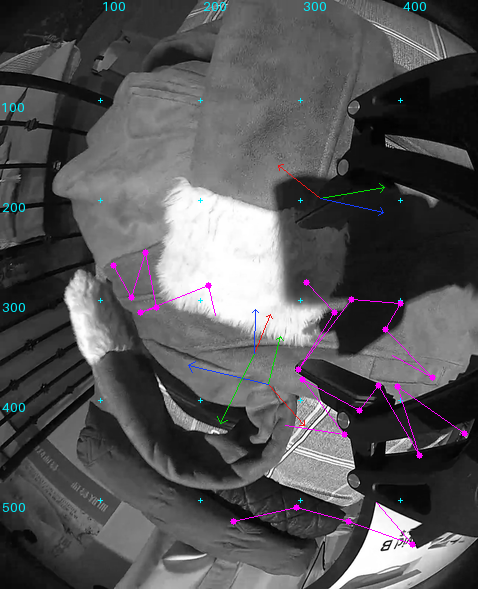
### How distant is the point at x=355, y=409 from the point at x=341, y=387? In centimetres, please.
It comes to 1.1 cm.

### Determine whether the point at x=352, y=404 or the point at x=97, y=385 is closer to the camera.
The point at x=352, y=404 is closest.

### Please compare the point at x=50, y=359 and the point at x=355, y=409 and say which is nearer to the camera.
I'd say the point at x=355, y=409.

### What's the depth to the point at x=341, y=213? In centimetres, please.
I'd say 8.5 cm.

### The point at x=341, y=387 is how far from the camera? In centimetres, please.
The depth is 7.3 cm.

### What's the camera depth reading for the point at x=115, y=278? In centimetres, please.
Close to 21.6 cm.

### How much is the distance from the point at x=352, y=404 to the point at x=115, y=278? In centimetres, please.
Somewhere around 23.6 cm.

